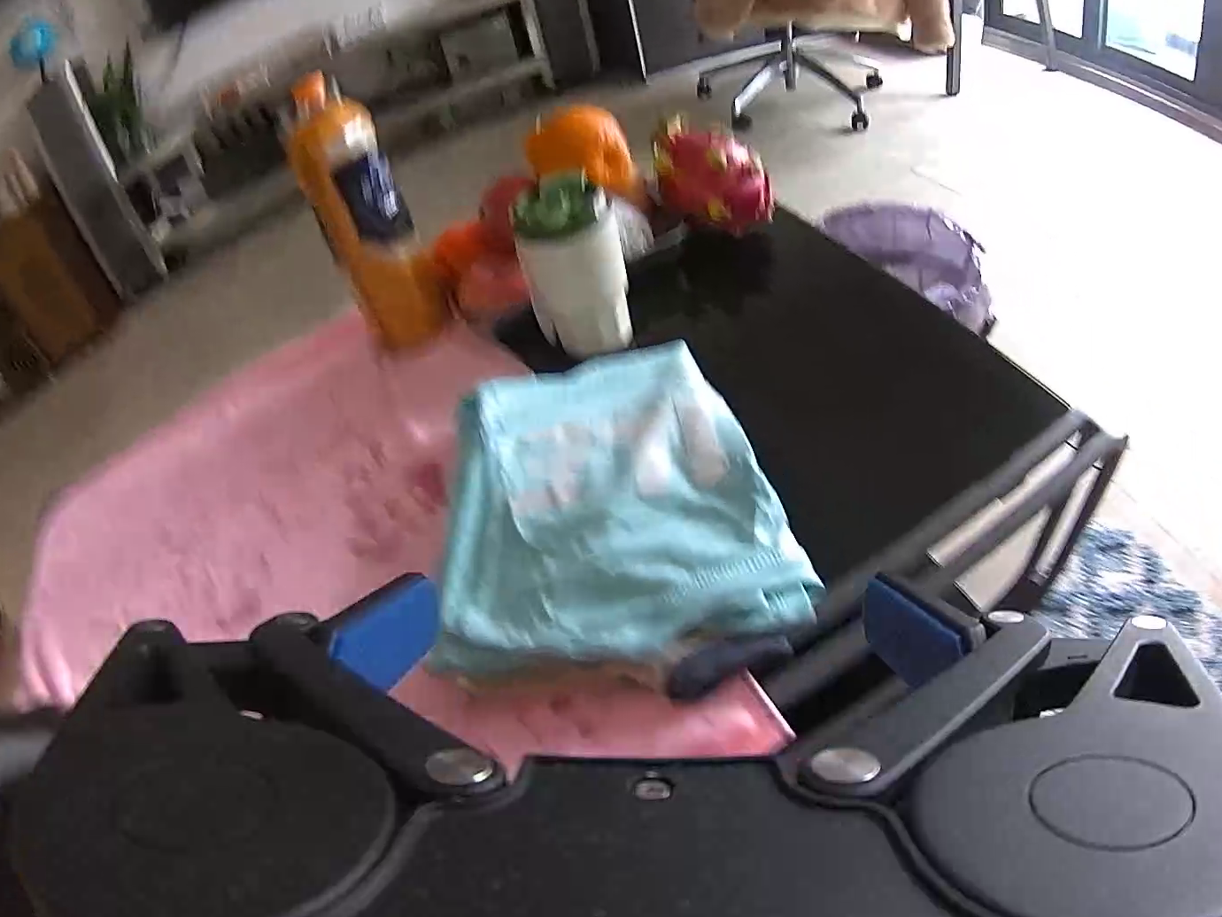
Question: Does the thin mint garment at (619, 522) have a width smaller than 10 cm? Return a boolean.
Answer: False

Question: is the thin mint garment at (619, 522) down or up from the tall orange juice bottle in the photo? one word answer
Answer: Down.

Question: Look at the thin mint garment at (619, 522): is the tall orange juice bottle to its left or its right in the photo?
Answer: Left.

